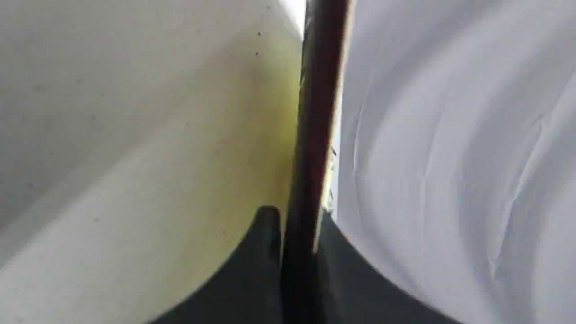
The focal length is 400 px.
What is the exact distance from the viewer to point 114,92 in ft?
0.380

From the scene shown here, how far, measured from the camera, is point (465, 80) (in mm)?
1141

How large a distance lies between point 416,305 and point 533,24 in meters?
1.162

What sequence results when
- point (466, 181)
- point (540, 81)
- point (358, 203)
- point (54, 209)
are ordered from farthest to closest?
point (358, 203) > point (466, 181) > point (540, 81) > point (54, 209)

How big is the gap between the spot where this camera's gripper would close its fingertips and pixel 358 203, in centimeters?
141.5

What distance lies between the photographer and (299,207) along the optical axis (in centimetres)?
9.5

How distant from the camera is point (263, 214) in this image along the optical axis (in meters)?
0.109

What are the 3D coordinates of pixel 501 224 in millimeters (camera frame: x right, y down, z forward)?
(707, 280, 1322)

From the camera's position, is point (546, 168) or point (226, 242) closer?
point (226, 242)

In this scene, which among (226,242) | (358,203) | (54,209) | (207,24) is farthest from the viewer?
(358,203)

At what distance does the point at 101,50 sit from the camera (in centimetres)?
10.9

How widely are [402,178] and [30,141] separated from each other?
1.367 meters

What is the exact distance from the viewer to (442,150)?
128.0cm

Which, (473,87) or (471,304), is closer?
(473,87)

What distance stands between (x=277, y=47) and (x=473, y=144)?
1.172m

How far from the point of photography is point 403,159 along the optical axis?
133.8cm

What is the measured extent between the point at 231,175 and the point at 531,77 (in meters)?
1.133

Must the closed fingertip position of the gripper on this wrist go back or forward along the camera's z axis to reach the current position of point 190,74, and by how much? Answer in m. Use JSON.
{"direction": "forward", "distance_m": 0.027}

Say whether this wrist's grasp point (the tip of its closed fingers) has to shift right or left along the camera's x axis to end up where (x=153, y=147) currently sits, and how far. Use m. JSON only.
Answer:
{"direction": "left", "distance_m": 0.045}

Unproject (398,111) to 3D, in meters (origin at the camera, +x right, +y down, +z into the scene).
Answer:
(0.354, -0.082, 1.254)

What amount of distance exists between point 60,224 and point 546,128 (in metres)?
1.287

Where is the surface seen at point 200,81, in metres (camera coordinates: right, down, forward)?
(-0.032, -0.022, 0.155)

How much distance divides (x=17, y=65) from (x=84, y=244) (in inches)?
2.12

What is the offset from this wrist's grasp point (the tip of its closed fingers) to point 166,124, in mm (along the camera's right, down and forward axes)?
(-42, -34, 20)

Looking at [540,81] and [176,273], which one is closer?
[176,273]

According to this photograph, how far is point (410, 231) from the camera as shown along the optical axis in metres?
1.463

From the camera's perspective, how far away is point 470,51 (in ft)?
3.583
